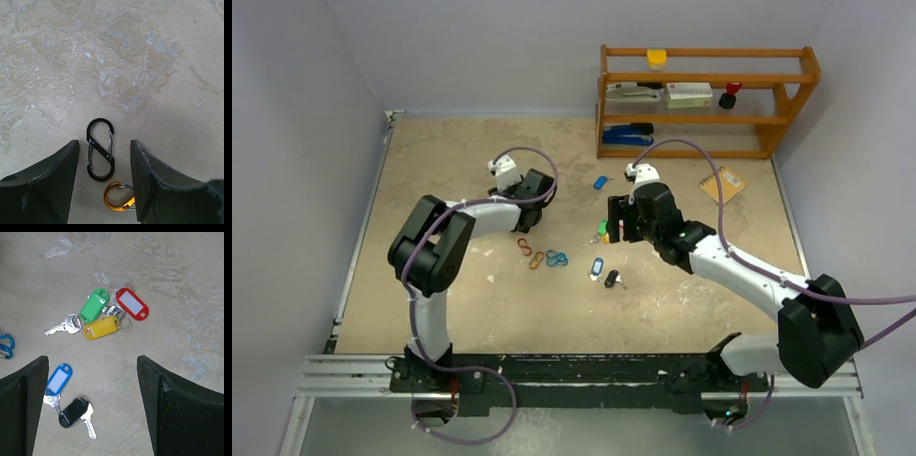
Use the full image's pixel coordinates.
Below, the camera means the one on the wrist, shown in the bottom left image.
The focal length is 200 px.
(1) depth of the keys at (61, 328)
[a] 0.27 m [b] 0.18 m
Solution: [a] 0.27 m
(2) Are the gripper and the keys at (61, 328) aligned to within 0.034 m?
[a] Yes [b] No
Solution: [b] No
